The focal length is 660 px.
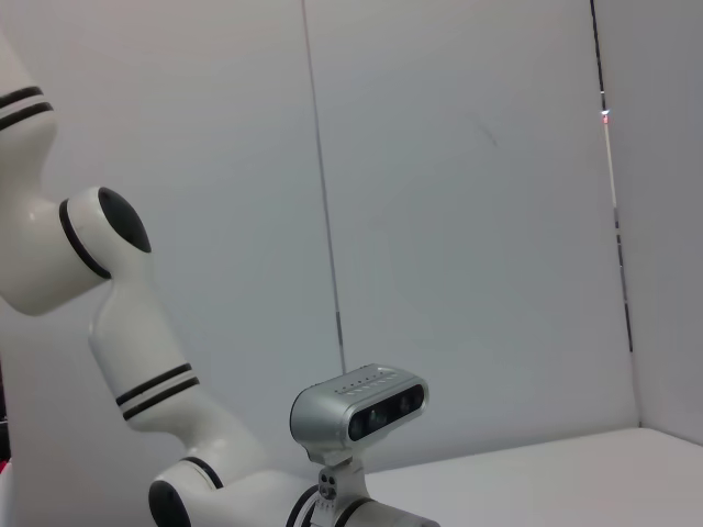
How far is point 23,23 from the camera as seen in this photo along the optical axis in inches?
32.29

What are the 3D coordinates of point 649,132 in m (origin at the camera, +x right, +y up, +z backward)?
(0.366, 0.167, -0.845)

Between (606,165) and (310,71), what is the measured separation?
1.412 ft

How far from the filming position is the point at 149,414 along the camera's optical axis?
0.487 meters

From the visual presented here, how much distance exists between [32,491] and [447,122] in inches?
27.55

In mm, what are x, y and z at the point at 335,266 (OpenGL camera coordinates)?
(-31, -2, -879)

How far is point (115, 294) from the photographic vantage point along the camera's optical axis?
0.493 metres

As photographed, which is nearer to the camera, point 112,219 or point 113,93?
point 112,219

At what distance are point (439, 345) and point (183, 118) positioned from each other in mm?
448

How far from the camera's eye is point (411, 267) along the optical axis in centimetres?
89.7

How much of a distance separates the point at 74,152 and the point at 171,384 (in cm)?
45.6

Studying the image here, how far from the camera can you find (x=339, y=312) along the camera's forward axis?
88.1 centimetres

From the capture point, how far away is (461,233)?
90.8 centimetres

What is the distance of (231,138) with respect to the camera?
0.855 metres

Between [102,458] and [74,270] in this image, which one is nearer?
[74,270]

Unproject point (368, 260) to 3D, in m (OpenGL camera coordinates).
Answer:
(0.013, 0.006, -0.886)

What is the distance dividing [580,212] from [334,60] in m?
0.397

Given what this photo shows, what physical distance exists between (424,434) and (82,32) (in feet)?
2.213

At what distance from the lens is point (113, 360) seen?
1.598ft

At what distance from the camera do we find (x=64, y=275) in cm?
47.8
